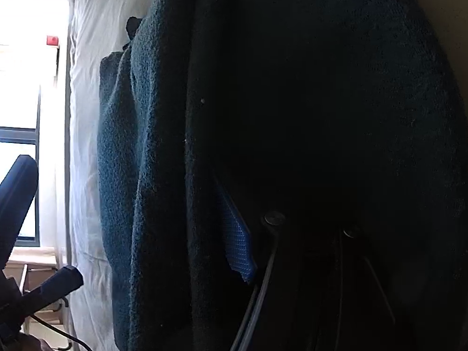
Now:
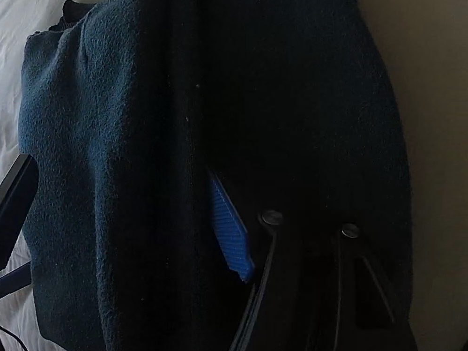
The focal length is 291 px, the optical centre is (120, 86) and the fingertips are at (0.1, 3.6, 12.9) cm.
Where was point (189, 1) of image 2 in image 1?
[209, 3]
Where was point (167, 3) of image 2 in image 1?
[192, 10]
